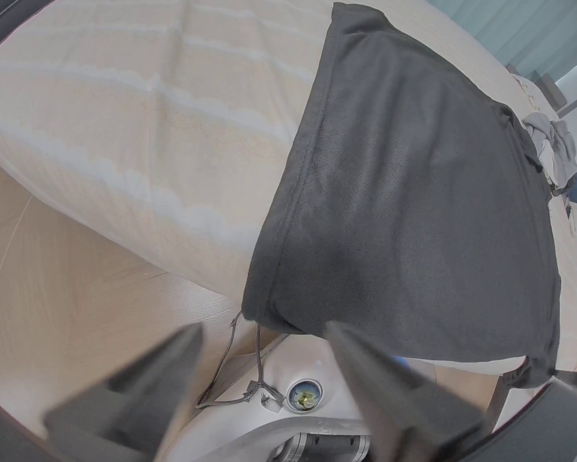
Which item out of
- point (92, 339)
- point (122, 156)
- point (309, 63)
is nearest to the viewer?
point (122, 156)

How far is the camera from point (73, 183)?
96 mm

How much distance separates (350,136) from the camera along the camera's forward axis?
5.62 inches

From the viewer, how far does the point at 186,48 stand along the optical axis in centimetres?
13.0

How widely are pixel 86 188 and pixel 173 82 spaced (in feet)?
0.329

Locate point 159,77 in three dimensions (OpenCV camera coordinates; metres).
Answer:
(-0.096, -0.118, 0.117)

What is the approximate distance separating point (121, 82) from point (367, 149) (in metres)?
0.199

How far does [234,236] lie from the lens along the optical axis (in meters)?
0.117

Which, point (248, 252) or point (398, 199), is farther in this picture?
point (398, 199)

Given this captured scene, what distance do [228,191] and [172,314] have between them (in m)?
0.534

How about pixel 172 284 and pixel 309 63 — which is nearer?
pixel 309 63

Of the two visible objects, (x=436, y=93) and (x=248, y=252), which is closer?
(x=248, y=252)

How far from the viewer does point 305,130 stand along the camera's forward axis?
13.7cm

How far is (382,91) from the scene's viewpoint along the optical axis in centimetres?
16.6

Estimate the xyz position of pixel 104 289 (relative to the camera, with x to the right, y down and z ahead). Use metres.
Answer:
(-0.512, 0.172, 0.446)

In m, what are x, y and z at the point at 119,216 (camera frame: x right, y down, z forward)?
(-0.106, -0.008, 0.107)

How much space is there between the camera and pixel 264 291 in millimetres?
117

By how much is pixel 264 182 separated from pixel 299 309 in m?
0.078

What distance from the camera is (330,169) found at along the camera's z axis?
133 millimetres

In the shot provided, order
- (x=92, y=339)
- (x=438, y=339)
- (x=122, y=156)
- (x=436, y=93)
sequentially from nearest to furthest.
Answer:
(x=122, y=156) < (x=438, y=339) < (x=436, y=93) < (x=92, y=339)

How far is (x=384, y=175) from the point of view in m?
0.142

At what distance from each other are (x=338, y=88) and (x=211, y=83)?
0.104 m

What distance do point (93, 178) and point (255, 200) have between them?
0.109 m
